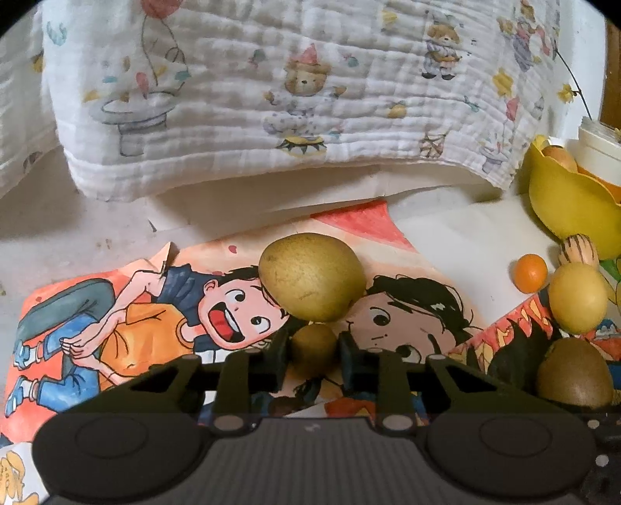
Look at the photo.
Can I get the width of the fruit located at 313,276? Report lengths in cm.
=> 6.0
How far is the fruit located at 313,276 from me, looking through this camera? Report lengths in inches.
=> 6.3
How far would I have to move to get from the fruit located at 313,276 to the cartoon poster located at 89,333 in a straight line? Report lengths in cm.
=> 17.0
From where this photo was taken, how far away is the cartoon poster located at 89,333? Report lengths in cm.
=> 16.0
